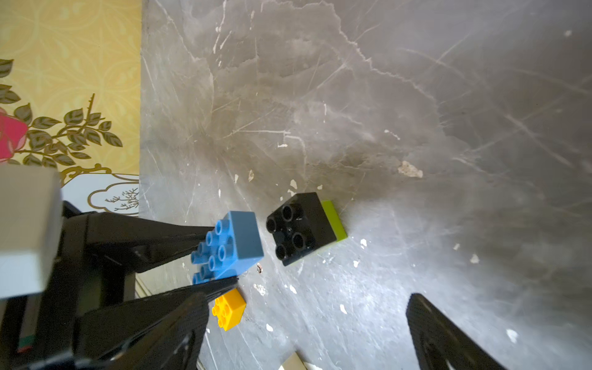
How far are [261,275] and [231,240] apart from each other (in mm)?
122

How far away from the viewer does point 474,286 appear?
0.119m

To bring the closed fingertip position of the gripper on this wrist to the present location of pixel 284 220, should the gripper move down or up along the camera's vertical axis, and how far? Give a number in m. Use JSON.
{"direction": "up", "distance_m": 0.031}

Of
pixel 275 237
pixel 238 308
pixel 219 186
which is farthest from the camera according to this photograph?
pixel 219 186

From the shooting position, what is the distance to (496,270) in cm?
11.3

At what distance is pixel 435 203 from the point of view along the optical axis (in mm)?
131

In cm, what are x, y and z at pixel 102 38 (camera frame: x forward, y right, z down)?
(47.7, -46.0, -31.5)

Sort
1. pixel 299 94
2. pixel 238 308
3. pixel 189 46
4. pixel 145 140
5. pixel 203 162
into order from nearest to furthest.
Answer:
pixel 299 94 → pixel 238 308 → pixel 203 162 → pixel 189 46 → pixel 145 140

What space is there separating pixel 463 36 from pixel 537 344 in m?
0.159

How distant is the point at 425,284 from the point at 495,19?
148 millimetres

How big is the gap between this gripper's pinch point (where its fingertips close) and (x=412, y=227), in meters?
0.088

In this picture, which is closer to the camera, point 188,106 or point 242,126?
point 242,126

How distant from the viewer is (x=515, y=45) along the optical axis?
10.9cm

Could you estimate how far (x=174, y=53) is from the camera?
37.9cm

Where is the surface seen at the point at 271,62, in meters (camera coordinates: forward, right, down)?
(0.222, -0.033, -0.123)

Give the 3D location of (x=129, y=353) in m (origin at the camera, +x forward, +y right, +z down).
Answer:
(0.062, -0.052, 0.047)

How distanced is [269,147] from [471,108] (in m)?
0.168

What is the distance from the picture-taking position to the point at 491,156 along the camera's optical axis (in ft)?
0.376

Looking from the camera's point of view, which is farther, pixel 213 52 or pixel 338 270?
pixel 213 52

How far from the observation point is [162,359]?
0.069m

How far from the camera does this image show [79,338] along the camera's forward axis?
0.100 meters

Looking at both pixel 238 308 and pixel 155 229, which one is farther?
pixel 238 308

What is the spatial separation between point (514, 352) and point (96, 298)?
0.233 metres

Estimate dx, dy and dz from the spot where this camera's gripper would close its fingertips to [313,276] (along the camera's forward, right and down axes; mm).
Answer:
(93, 9, 26)

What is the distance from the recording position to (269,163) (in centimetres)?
22.3

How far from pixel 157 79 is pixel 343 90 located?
45.0 centimetres

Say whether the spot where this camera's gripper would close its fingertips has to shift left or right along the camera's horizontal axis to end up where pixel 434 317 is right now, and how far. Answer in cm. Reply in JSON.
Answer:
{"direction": "right", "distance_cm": 4.9}
